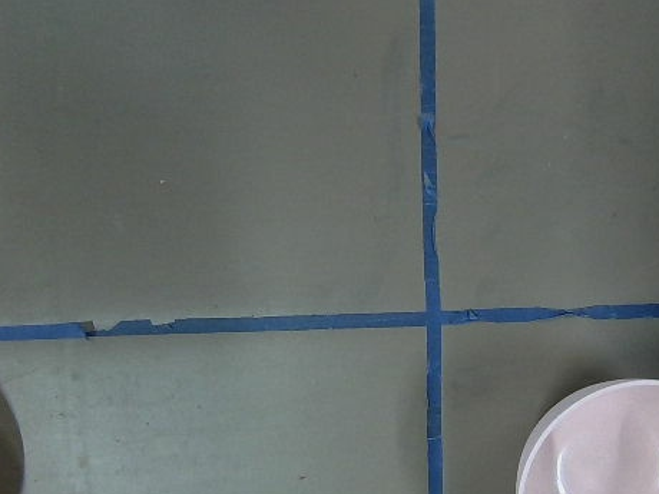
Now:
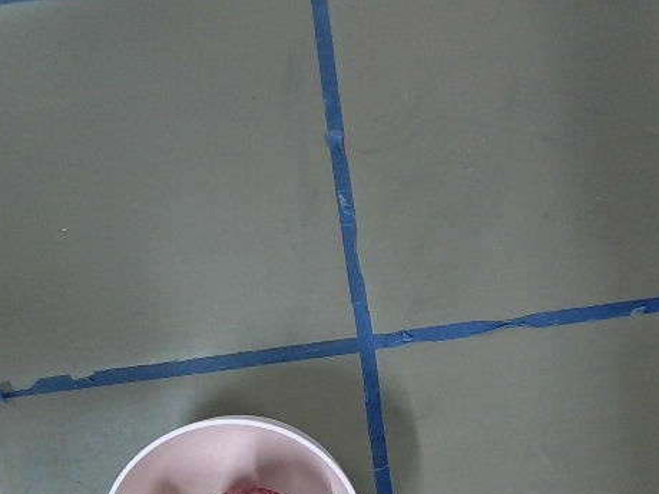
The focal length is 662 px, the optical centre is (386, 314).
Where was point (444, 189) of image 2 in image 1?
[523, 180]
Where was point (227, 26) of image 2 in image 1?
[337, 5]
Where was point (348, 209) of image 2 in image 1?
[431, 189]
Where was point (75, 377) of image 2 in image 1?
[155, 322]
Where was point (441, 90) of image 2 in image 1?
[531, 87]
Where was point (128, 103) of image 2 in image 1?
[235, 68]
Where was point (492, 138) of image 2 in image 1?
[573, 136]
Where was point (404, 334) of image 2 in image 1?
[471, 313]
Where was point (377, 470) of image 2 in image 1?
[430, 439]
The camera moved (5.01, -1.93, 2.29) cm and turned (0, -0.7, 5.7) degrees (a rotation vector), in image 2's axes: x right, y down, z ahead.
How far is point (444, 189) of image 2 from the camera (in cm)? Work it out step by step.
In image 1: (523, 180)
Lens distortion: small
Corrected for the turn = (523, 180) rotated by (0, 0.7, -5.7) degrees = (517, 166)
Disparity in x = 517 - 444 = 73 px
Pixels from centre = 517 - 386 = 131 px
Depth = (focal length * move right - pixels from centre * move ahead) / disparity = (662 * 5.01 - 131 * 2.29) / 73 = (3316.62 - 299.99) / 73 = 3016.63 / 73 = 41.3 cm
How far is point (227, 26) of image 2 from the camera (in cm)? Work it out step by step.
In image 1: (337, 5)
Lens distortion: small
Corrected for the turn = (337, 5) rotated by (0, 0.7, -5.7) degrees = (315, 11)
Disparity in x = 315 - 227 = 88 px
Pixels from centre = 315 - 386 = -71 px
Depth = (focal length * move right - pixels from centre * move ahead) / disparity = (662 * 5.01 - (-71) * 2.29) / 88 = (3316.62 - (-162.59)) / 88 = 3479.21 / 88 = 39.5 cm
